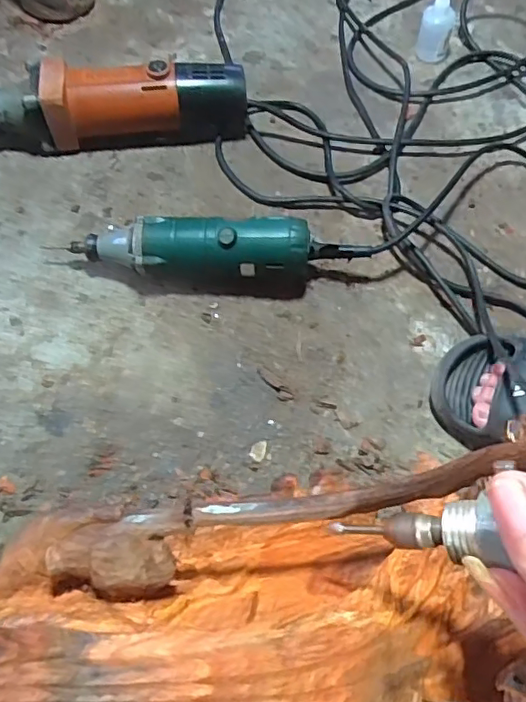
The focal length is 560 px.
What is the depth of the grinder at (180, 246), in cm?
49.0
